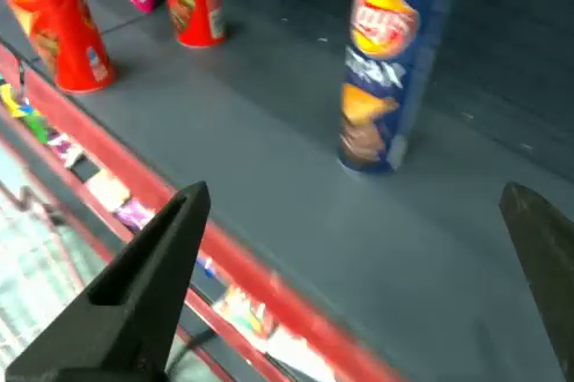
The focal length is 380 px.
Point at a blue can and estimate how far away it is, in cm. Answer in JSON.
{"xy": [396, 24], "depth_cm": 25.1}
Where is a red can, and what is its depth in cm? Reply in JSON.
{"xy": [198, 22], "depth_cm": 47.4}
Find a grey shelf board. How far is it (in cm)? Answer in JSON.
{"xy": [388, 244], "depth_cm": 35.0}
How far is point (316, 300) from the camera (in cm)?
31.0
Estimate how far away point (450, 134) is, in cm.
44.3
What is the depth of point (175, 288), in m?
0.100
